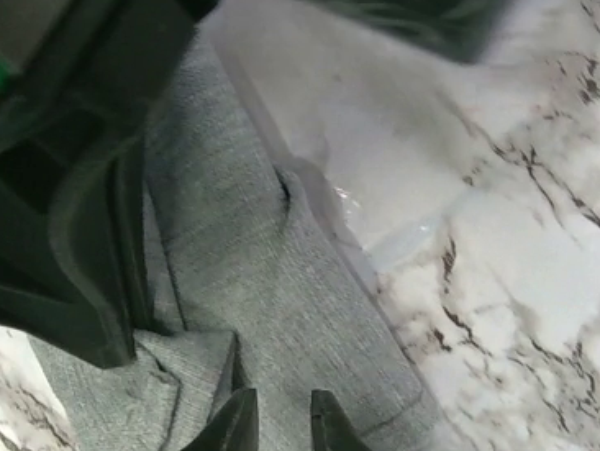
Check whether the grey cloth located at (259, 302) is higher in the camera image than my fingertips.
Yes.
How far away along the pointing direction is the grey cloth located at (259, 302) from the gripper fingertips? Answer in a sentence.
Along the gripper's pointing direction, the grey cloth located at (259, 302) lies ahead of the fingertips by 3.2 cm.
